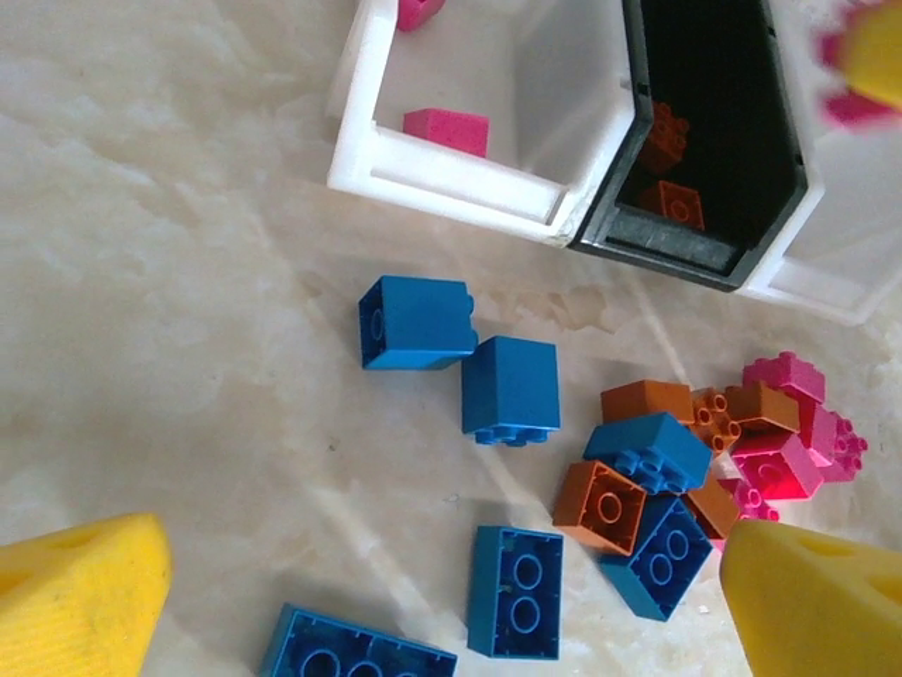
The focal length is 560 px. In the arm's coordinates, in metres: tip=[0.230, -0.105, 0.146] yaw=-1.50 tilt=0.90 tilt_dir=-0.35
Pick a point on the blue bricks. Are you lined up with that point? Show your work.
Blue bricks: at (516, 591)
Going straight down, the gripper lands at: (280, 540)
Error right in the picture ≈ 0.091 m
Error up in the picture ≈ -0.018 m
Picture right, in the arm's axes = (cos(yaw), sin(yaw)) = (cos(-1.50), sin(-1.50)) = (0.071, -0.997)
Picture up, in the arm's axes = (-sin(yaw), cos(yaw)) = (0.997, 0.071)
Move = error right * picture right + error up * picture up = 0.091 * (0.071, -0.997) + (-0.018) * (0.997, 0.071) = (-0.011, -0.092) m
New position = tip + move = (0.230, -0.105) + (-0.011, -0.092) = (0.219, -0.197) m
Distance to move = sqrt((-0.011)^2 + (-0.092)^2) = 0.093 m
Lined up (within 0.02 m)? 0.093 >= 0.02, so no
